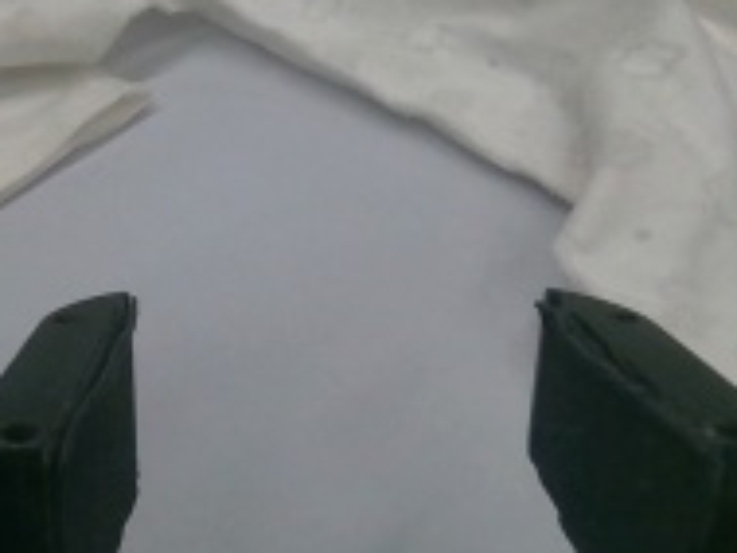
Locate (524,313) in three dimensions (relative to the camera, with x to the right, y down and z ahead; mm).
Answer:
(34, 8, 193)

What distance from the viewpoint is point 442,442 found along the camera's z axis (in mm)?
169

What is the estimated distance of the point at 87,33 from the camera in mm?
258

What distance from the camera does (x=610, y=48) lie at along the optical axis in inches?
10.51

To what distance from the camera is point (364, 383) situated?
178 mm

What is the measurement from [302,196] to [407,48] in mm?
76

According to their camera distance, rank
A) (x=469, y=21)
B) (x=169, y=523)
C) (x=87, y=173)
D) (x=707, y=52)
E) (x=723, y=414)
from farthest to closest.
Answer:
(x=469, y=21) → (x=707, y=52) → (x=87, y=173) → (x=169, y=523) → (x=723, y=414)

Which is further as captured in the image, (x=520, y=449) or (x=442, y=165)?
(x=442, y=165)

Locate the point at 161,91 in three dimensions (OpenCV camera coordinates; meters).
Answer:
(-0.064, -0.057, 0.256)

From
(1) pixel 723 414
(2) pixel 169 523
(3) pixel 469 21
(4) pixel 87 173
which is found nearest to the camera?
(1) pixel 723 414

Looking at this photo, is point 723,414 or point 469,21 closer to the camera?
point 723,414

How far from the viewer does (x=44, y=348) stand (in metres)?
0.083

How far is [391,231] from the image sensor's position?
0.694 ft

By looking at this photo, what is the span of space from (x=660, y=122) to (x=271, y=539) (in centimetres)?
15.7

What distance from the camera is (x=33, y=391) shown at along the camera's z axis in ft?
0.244

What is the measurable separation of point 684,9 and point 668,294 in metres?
0.110

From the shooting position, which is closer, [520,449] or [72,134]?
[520,449]

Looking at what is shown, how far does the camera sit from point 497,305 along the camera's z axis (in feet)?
0.638

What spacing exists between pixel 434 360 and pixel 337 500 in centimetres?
4.0

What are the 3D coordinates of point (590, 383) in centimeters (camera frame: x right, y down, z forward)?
(2.3, 1.1, 9.2)

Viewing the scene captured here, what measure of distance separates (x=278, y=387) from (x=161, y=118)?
0.107m

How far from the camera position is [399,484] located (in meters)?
0.161
